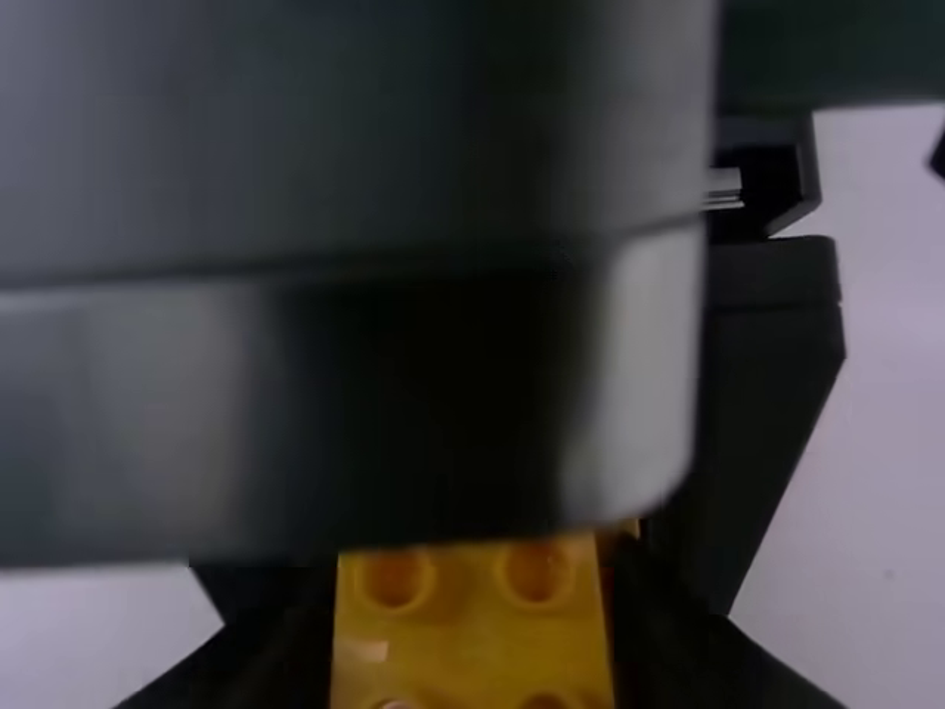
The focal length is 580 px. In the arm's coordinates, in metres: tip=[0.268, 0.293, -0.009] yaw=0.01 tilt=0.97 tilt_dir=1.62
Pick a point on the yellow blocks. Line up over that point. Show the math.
Yellow blocks: at (473, 627)
Where the gripper would land: (478, 573)
Gap right in the picture ~ 0.000 m
Gap up in the picture ~ -0.010 m
Picture right, in the arm's axes = (cos(yaw), sin(yaw)) = (cos(0.01), sin(0.01)) = (1.000, 0.010)
Picture up, in the arm's axes = (-sin(yaw), cos(yaw)) = (-0.010, 1.000)
Move = gap right * picture right + gap up * picture up = 0.000 * (1.000, 0.010) + (-0.010) * (-0.010, 1.000) = (0.000, -0.010) m
New position = tip + move = (0.268, 0.293) + (0.000, -0.010) = (0.268, 0.283) m
Distance to move = sqrt(0.000**2 + (-0.010)**2) = 0.010 m
Already lined up (within 0.02 m)? 0.010 < 0.02, so yes
